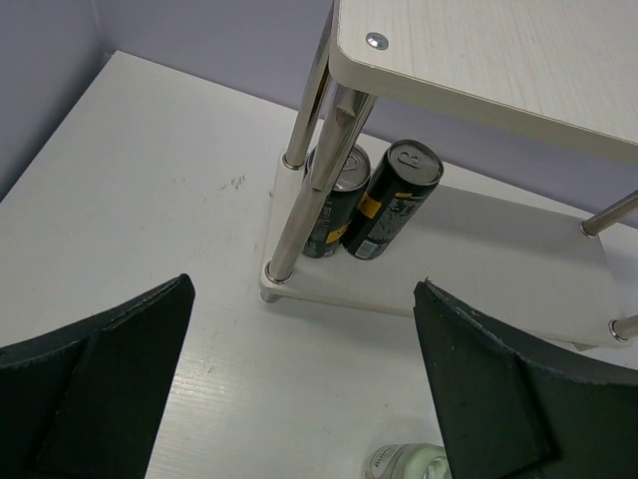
closest to fingertips between the green bottle located at (395,461) and the can located at (409,174)	the can
